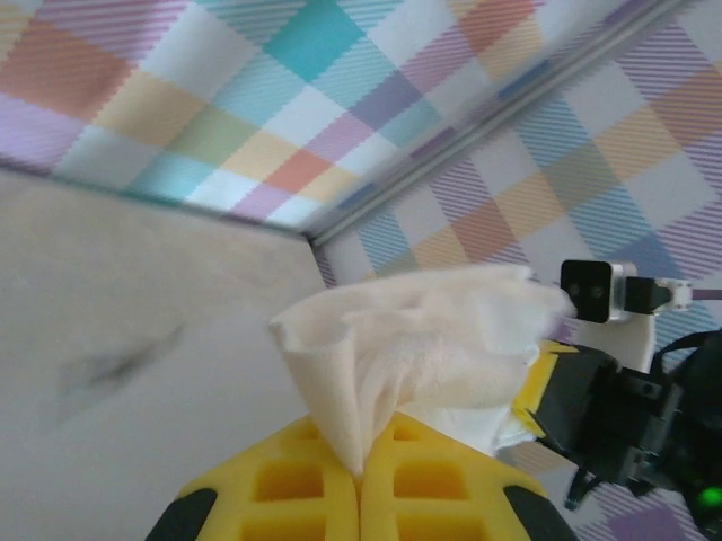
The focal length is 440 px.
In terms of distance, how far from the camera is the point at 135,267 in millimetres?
514

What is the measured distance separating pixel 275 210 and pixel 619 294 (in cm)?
60.1

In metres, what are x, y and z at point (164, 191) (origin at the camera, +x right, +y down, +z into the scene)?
(-0.261, -0.111, 0.605)

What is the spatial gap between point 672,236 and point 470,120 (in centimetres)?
35.9

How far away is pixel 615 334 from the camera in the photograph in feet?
0.947

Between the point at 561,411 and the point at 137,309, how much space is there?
0.431 meters

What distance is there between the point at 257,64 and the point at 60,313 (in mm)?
324

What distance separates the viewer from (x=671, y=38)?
2.136 feet

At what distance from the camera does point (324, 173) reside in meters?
0.738

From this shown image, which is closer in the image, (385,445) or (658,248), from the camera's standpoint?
(385,445)

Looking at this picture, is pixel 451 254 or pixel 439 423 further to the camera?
pixel 451 254

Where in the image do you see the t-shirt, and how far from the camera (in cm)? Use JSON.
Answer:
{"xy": [429, 339], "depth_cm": 10.2}

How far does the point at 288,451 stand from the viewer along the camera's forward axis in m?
0.074

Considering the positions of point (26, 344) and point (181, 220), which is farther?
point (181, 220)

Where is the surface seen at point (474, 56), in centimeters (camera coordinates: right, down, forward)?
(16.8, -30.2, 61.6)

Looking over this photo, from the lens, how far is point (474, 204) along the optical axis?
0.791m

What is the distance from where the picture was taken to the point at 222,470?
0.068 m

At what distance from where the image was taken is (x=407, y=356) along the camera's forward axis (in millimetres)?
95
